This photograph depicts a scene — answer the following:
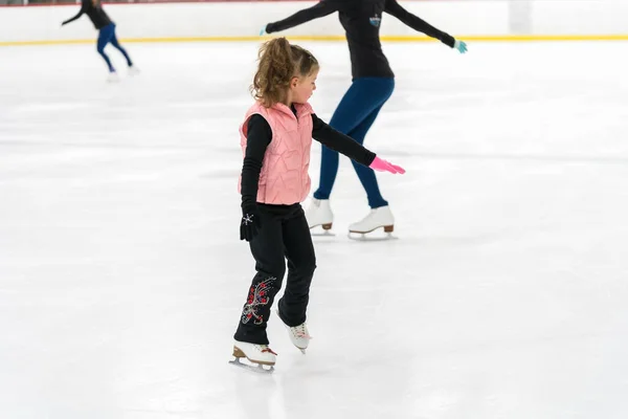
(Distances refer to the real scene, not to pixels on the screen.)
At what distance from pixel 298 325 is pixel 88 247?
2.78 metres

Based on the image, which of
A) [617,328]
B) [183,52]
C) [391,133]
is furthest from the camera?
[183,52]

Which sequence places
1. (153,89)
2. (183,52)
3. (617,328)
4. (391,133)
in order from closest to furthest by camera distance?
(617,328)
(391,133)
(153,89)
(183,52)

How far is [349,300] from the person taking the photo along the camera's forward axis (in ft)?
21.2

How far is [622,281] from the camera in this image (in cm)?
684

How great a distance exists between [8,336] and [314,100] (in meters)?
12.7

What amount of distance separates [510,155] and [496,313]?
621cm

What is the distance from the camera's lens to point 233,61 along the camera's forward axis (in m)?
28.0

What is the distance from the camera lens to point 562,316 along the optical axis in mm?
6056

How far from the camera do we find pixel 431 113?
1635cm

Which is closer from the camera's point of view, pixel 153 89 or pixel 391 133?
pixel 391 133

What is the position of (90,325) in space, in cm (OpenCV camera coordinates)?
(-69, 36, 601)

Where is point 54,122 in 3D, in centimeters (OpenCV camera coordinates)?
(-219, -74, 1640)

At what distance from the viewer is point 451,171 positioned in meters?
11.2

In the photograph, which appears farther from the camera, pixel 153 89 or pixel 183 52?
pixel 183 52

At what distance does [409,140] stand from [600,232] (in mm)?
5320

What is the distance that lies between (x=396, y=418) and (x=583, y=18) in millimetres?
25128

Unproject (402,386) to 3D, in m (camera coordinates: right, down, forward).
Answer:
(0.23, 0.45, 4.94)

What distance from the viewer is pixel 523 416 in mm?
4528

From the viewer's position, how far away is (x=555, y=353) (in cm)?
538

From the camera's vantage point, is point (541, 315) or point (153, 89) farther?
point (153, 89)

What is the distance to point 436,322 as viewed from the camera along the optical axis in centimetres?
600

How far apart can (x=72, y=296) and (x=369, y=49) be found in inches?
76.5
